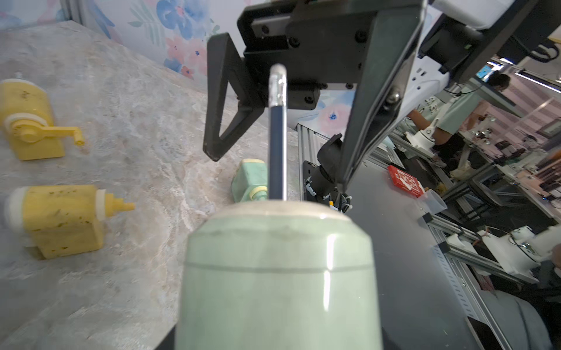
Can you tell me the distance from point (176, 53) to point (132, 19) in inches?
5.18

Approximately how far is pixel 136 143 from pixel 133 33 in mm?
437

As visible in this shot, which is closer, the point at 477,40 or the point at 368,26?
the point at 368,26

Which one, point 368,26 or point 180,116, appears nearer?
point 368,26

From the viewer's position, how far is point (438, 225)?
70.9cm

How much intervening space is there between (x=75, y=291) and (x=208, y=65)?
28.1 centimetres

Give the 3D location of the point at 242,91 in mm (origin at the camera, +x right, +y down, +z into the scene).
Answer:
(-28, -66, 160)

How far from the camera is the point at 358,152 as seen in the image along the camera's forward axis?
0.11 m

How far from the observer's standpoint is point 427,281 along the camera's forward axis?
507 mm

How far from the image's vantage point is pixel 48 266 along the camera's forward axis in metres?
0.23

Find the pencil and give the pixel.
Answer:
(277,152)

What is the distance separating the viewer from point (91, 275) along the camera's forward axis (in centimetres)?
23.8

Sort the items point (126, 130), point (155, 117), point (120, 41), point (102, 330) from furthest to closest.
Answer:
1. point (120, 41)
2. point (155, 117)
3. point (126, 130)
4. point (102, 330)

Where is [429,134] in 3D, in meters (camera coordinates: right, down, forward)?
(0.947, -0.255, 1.212)

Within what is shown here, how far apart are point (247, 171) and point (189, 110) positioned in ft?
0.94

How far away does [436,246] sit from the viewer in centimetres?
63.8

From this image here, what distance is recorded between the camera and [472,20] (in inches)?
10.74

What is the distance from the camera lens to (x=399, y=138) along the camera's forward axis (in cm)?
117.5
